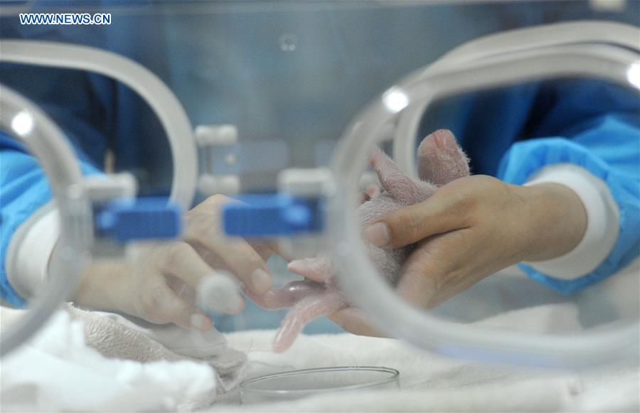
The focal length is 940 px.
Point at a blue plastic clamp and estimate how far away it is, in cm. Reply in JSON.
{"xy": [272, 216], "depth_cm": 45.2}
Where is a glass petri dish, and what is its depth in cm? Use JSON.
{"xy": [316, 383], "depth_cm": 53.5}
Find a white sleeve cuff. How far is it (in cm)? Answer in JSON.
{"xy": [596, 222], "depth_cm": 64.9}
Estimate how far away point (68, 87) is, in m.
0.537
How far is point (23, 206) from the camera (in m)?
0.558
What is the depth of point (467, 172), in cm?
56.7
